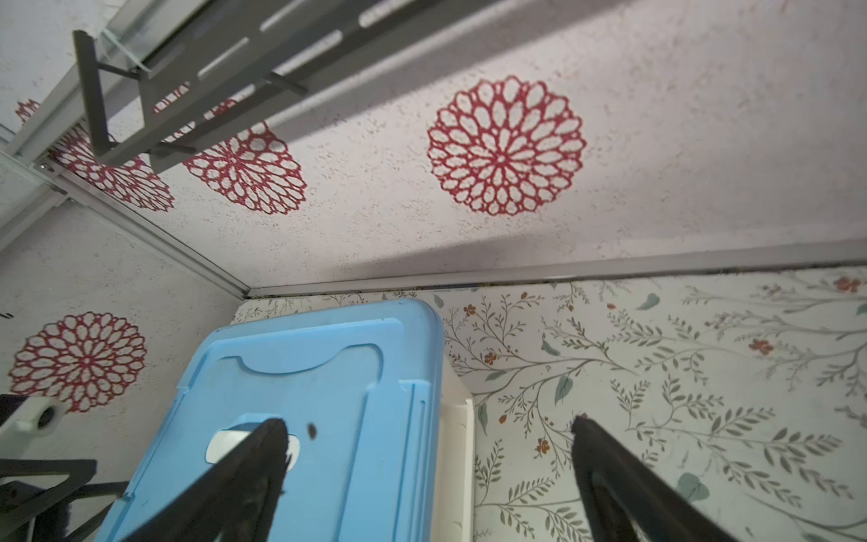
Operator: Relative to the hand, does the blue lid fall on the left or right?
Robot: left
